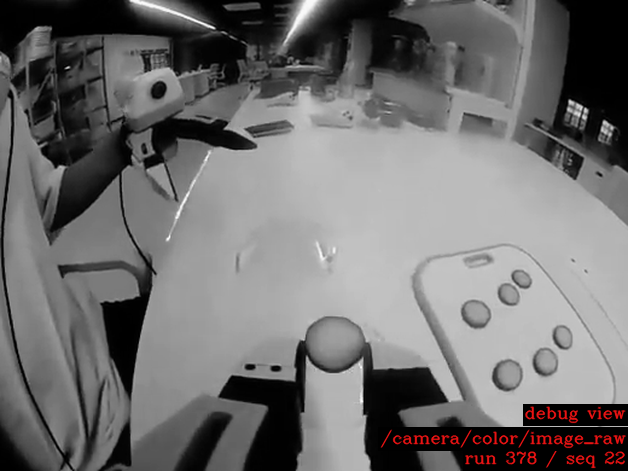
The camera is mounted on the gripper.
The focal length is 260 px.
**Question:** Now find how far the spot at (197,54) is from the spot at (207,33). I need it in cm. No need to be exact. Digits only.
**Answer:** 64

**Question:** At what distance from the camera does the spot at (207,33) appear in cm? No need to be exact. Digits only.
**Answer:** 455

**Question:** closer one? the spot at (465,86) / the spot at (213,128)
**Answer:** spot at (213,128)

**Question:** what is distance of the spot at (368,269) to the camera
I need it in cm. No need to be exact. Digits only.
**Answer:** 26

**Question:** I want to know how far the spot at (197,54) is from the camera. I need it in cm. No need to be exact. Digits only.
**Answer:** 488

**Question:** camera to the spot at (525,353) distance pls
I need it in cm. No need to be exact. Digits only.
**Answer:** 16

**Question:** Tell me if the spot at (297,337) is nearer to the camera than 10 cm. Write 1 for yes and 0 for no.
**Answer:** 0

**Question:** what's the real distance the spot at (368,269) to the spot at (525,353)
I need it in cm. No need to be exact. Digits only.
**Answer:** 19

